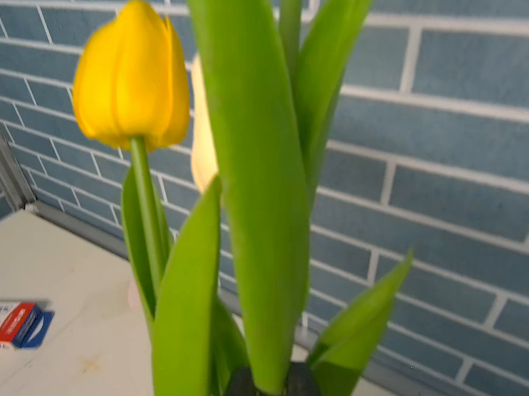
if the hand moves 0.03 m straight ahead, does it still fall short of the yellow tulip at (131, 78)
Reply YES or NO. YES
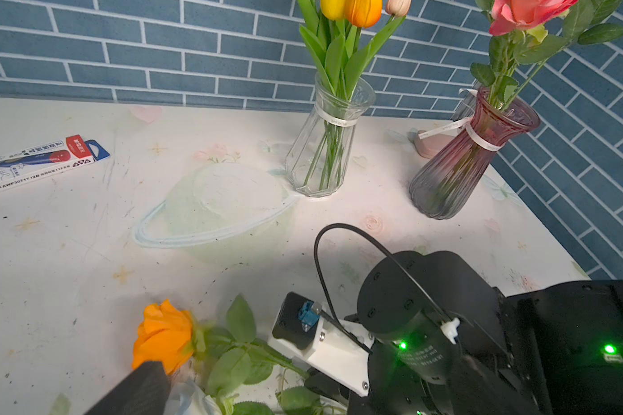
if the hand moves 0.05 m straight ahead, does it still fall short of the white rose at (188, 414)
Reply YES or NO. YES
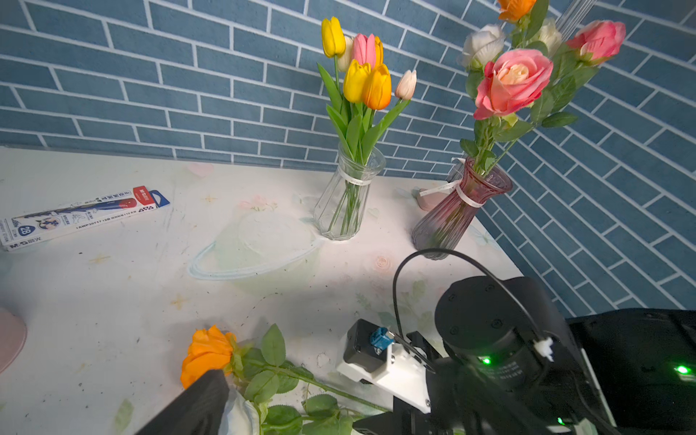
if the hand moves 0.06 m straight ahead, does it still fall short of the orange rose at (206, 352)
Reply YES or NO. YES
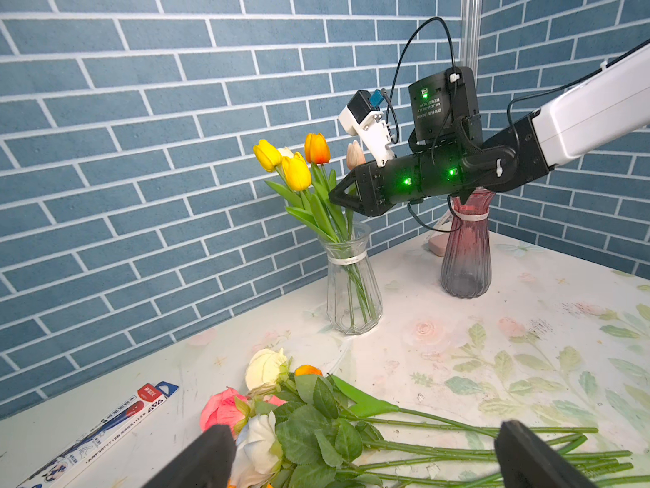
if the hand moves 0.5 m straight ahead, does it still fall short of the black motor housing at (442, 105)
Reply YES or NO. NO
